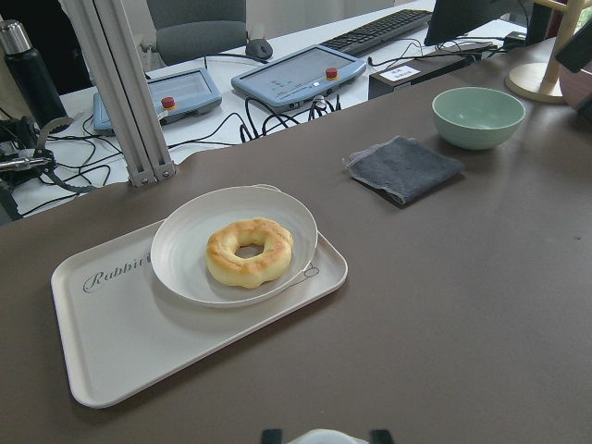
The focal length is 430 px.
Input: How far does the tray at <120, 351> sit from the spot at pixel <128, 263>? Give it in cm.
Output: About 13 cm.
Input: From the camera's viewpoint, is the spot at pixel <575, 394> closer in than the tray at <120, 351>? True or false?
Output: True.
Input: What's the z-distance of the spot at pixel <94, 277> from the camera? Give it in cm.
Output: I'd estimate 52 cm.
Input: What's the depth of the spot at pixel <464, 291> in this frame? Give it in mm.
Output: Its depth is about 468 mm.
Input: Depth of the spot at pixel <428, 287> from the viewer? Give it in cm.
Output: Looks like 48 cm.
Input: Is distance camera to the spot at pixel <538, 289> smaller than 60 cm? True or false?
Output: True.
